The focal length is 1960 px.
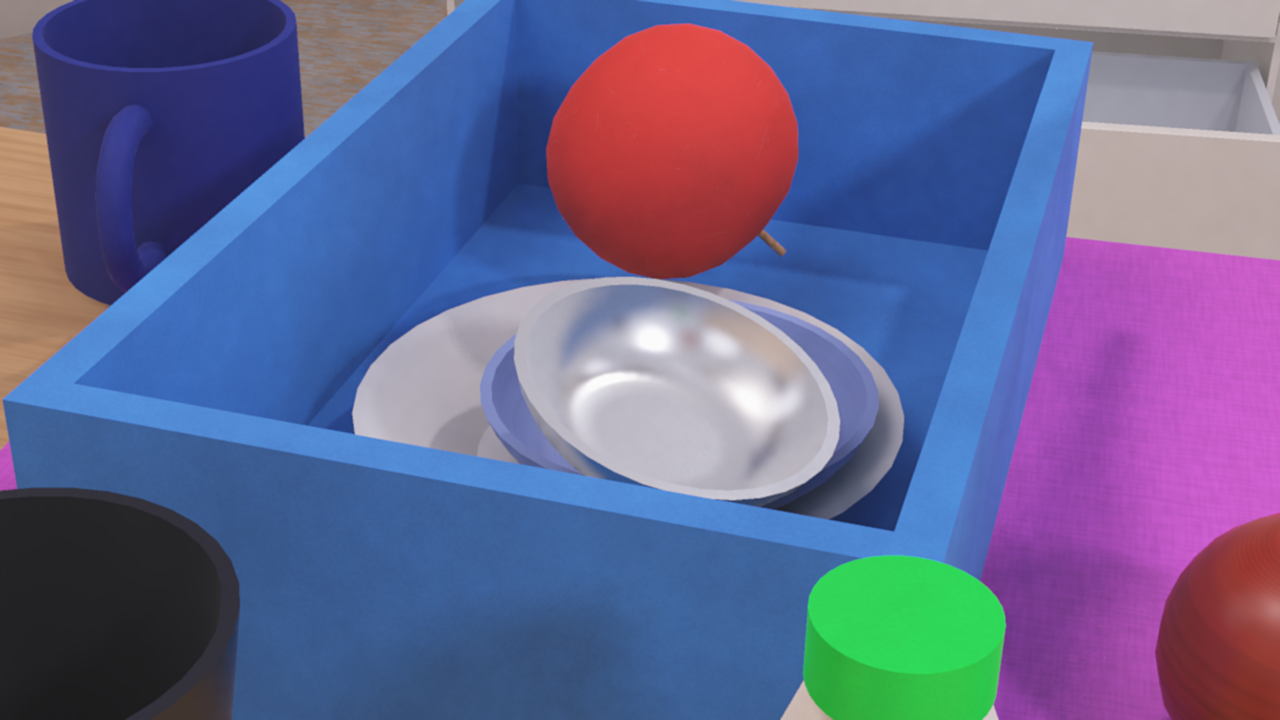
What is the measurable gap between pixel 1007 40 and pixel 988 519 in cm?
19.6

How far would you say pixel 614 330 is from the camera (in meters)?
0.489

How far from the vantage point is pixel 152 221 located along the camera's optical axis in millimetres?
593

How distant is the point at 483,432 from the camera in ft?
1.761

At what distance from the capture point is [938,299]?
24.37 inches

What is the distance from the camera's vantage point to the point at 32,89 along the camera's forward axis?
3254mm

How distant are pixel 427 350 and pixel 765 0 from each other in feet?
3.837

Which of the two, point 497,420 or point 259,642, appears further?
point 497,420

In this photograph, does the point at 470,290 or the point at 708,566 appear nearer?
the point at 708,566

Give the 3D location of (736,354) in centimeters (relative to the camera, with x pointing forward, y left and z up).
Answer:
(49.2, -2.4, 0.1)

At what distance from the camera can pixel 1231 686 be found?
0.397 metres

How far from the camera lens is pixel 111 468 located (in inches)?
16.37

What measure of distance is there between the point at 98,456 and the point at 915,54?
31.5 centimetres

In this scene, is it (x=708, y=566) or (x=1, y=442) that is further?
(x=1, y=442)

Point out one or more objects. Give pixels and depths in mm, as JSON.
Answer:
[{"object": "mug", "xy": [159, 123], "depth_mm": 578}]

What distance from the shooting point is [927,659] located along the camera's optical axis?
28.9 centimetres

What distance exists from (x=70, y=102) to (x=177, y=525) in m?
0.264

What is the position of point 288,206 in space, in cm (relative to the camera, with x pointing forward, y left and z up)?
(51.2, 9.2, 4.0)
